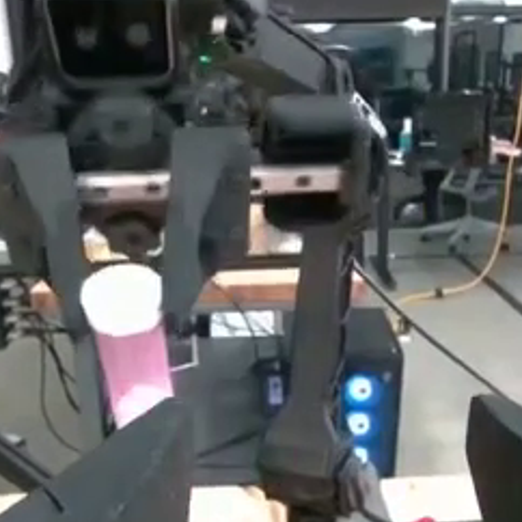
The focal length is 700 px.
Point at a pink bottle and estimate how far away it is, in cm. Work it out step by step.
Pixel: (119, 296)
Opposite edges: (99, 351), (165, 332)
Size in pixels = √((165 - 99)² + (351 - 332)²) = 69 px
Real size ≈ 2.3 cm
Distance from the camera = focal length × real size / size in pixels = 700 × 2.3 / 69 = 23.3 cm
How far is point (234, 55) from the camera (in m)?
0.397
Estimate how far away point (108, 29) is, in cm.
24.7
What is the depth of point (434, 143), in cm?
423.6
